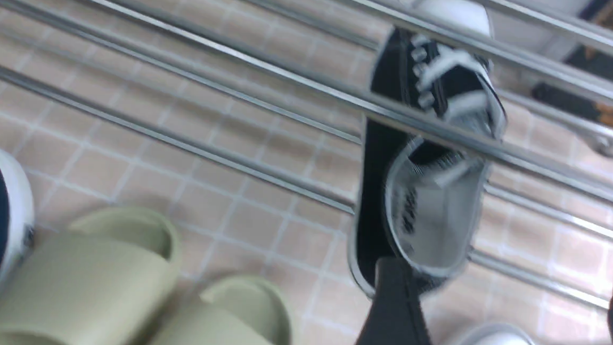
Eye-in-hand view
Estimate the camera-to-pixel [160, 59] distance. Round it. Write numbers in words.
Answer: Nineteen inches
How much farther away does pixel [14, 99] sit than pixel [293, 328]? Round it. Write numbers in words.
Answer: Four inches
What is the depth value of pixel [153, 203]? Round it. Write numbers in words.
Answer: Sixteen inches
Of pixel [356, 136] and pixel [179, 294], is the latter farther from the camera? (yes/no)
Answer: No
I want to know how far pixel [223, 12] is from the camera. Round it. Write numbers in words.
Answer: Twenty inches
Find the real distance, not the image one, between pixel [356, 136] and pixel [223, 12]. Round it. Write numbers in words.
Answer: Eight inches
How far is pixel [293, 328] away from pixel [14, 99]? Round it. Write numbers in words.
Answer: Thirteen inches
